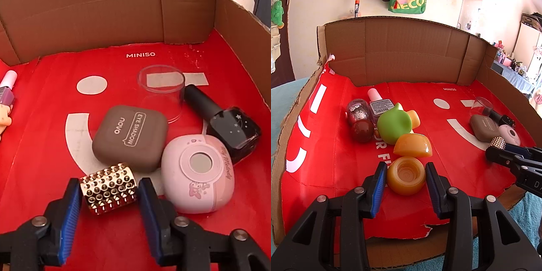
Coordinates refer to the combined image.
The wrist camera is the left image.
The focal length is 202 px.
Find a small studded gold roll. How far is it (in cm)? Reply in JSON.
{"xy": [109, 188], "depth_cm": 11.1}
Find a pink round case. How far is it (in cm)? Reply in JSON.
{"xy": [199, 172], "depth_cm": 10.3}
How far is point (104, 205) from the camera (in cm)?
11.0
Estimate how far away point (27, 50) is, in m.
0.260
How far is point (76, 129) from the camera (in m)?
0.169
